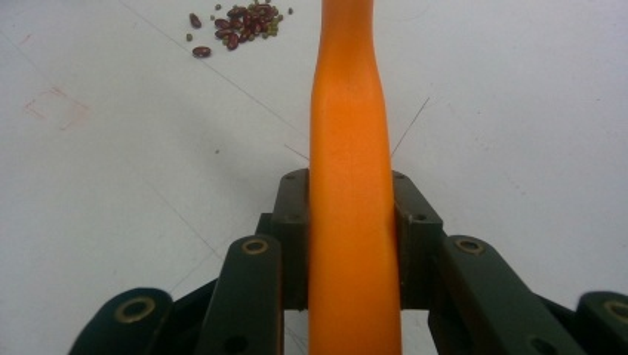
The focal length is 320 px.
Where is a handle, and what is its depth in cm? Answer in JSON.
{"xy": [348, 148], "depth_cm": 9.0}
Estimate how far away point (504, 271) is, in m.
0.06
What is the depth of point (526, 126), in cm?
21.8
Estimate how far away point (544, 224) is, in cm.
18.5
